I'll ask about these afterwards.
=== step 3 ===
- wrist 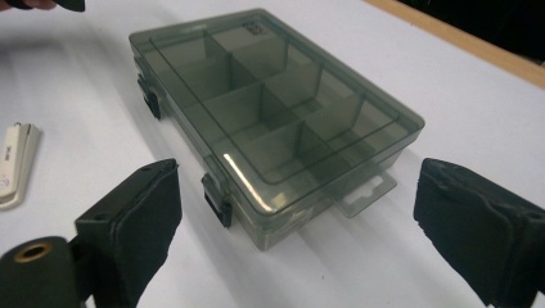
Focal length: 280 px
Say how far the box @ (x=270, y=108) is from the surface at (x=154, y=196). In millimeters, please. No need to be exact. approximately 153 millimeters
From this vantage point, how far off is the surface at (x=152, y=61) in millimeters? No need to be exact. approximately 205 millimeters
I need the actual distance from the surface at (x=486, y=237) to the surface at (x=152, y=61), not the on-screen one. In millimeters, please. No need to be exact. approximately 216 millimeters
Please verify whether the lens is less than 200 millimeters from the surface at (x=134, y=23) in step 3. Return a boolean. false
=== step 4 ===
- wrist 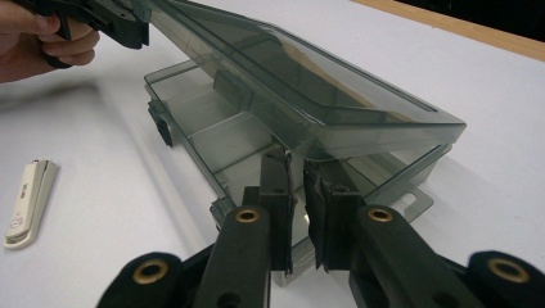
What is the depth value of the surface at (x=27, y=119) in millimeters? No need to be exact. approximately 269 millimeters
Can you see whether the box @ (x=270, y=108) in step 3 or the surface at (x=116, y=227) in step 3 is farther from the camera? the box @ (x=270, y=108) in step 3
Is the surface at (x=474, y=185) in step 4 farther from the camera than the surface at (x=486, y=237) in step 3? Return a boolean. true
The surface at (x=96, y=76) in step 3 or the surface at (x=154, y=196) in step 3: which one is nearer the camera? the surface at (x=154, y=196) in step 3
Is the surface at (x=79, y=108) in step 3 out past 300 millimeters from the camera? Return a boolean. false
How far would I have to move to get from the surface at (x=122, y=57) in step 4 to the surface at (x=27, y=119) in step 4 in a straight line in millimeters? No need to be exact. approximately 131 millimeters
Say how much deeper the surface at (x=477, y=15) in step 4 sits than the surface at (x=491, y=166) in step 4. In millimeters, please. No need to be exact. approximately 1264 millimeters
